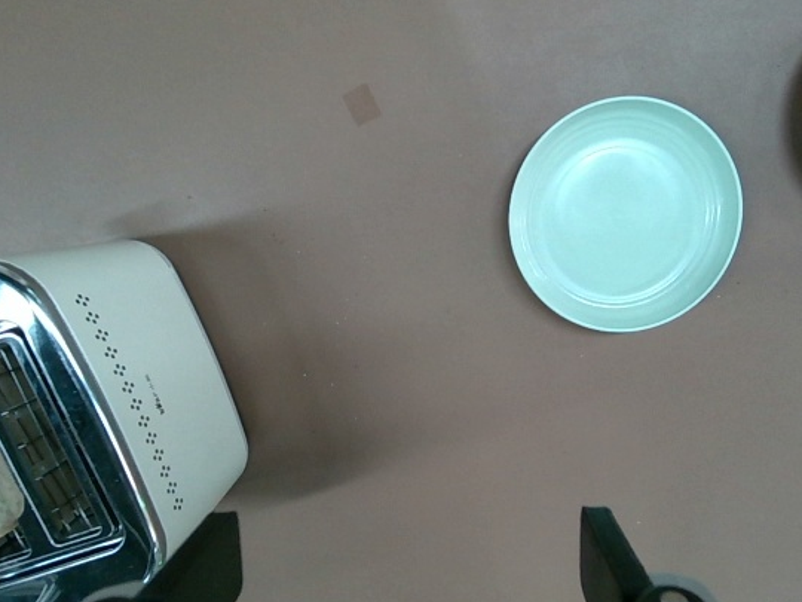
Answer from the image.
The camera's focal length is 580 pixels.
**Question:** To centre the toaster by extending the frame, which side should I extend, left or right?
**Answer:** Left.

**Question:** After giving the photo a quarter turn to the left, is the gripper below or above the toaster?
**Answer:** Above.

